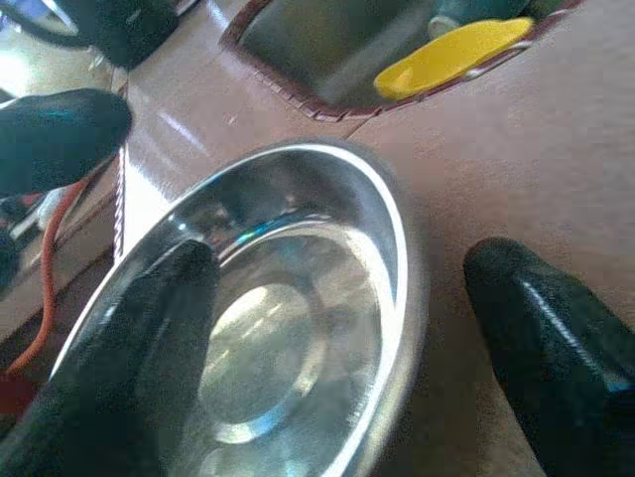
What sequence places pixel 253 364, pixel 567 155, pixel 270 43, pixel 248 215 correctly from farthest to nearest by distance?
pixel 270 43
pixel 248 215
pixel 253 364
pixel 567 155

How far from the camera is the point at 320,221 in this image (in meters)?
0.150

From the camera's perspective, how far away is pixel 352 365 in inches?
4.39

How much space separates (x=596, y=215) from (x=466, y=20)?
349 mm

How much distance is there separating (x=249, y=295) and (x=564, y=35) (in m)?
0.146

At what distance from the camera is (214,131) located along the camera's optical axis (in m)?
0.281

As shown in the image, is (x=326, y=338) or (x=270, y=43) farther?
(x=270, y=43)

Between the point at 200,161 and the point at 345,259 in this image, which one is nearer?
the point at 345,259

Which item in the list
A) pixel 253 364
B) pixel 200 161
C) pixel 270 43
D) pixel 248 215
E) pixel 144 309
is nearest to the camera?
pixel 144 309

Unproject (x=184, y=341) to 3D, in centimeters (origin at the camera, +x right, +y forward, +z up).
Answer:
(-2.5, 7.4, -2.0)

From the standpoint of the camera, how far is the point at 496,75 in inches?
5.82

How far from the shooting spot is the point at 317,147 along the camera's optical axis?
0.132m

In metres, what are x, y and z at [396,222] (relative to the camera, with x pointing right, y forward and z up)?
(0.020, 0.099, 0.003)

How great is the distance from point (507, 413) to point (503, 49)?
13.6 centimetres

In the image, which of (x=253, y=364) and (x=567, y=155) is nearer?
(x=567, y=155)

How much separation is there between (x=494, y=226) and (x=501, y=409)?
49 mm

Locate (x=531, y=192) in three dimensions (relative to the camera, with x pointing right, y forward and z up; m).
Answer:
(0.059, 0.110, 0.011)

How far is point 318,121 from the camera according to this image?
0.205m

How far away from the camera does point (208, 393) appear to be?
5.36 inches

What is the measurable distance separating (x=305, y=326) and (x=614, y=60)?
12.5 cm

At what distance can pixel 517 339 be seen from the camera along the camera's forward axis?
7.4 centimetres

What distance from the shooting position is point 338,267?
0.442ft
